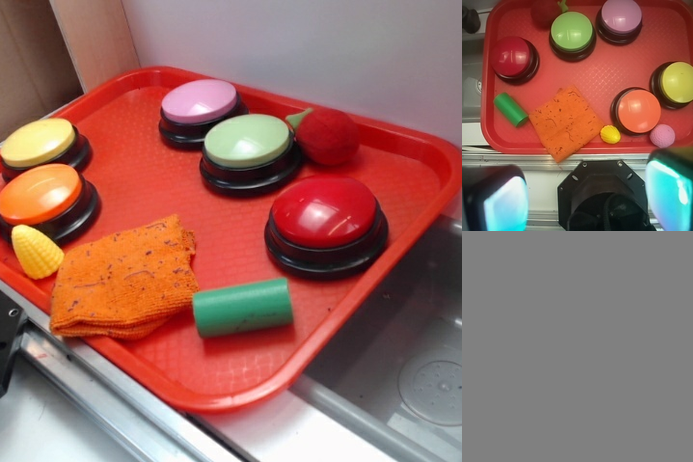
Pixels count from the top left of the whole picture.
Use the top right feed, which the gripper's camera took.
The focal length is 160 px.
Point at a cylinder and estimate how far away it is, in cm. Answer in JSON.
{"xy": [510, 109], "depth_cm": 26.1}
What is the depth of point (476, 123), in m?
0.291
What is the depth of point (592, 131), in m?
0.273
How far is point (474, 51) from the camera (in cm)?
32.4
